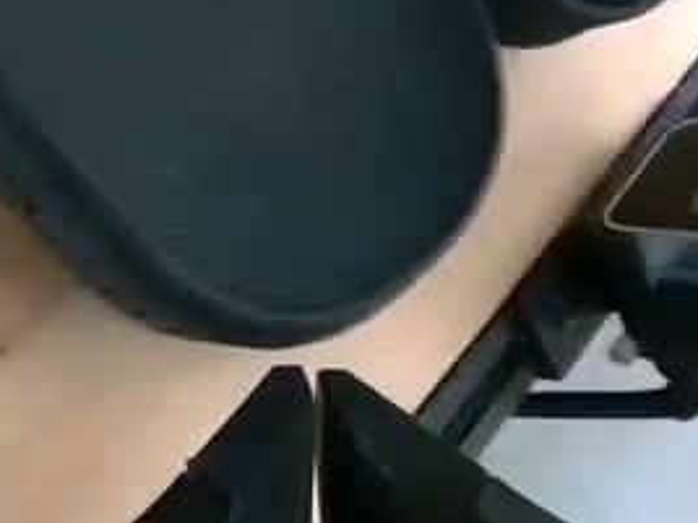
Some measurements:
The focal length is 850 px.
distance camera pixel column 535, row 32 153 millimeters
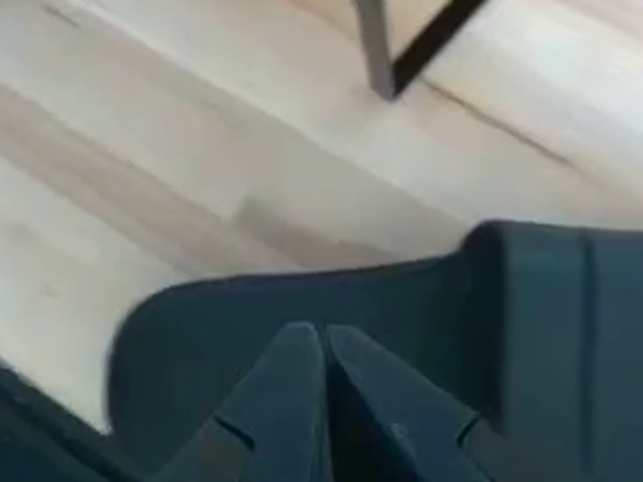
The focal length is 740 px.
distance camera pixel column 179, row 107 288 millimeters
